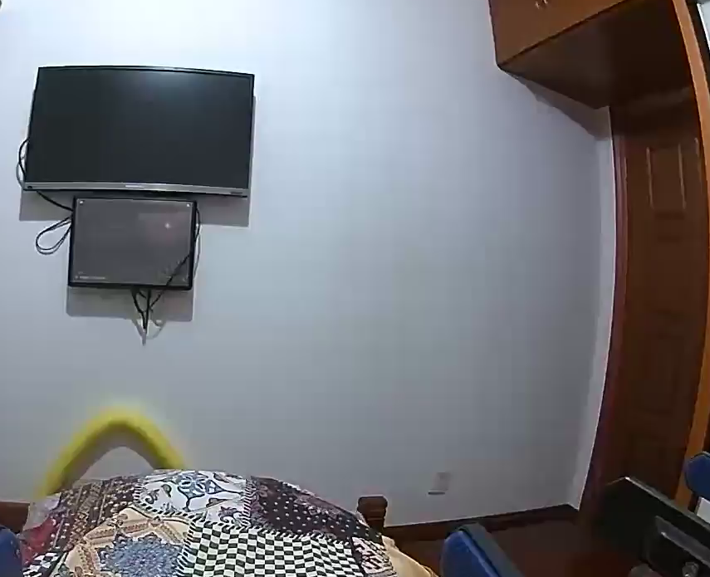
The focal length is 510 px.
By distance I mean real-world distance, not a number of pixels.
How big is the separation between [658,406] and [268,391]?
1.668 m

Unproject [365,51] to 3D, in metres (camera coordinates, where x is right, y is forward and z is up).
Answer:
(0.086, 1.854, 0.925)

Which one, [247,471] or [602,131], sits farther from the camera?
[602,131]

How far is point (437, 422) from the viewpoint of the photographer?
6.456 ft

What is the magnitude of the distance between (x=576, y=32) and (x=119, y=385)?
2.095 m

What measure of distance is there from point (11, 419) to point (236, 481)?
1023mm

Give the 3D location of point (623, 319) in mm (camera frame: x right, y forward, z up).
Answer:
(1275, 2171, -82)

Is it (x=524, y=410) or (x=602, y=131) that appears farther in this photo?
(x=602, y=131)

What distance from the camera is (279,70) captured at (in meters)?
1.725

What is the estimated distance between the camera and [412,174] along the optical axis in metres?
1.912

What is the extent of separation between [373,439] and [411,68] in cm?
145.8

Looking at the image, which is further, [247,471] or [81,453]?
[247,471]

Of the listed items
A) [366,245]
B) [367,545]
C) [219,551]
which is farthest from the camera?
[366,245]

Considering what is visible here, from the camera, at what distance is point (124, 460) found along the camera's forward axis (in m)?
1.500

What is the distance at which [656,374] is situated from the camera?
195.3 centimetres

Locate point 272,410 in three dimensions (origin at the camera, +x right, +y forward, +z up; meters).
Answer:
(-0.280, 1.710, -0.420)

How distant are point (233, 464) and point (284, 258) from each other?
735mm

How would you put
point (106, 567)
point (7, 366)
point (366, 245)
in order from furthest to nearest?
point (366, 245)
point (7, 366)
point (106, 567)

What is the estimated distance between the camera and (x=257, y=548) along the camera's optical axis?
0.692 meters

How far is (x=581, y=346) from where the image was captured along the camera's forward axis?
7.438ft

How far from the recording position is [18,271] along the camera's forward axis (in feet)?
4.544

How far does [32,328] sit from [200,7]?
1.295 m

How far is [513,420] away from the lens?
212.0cm
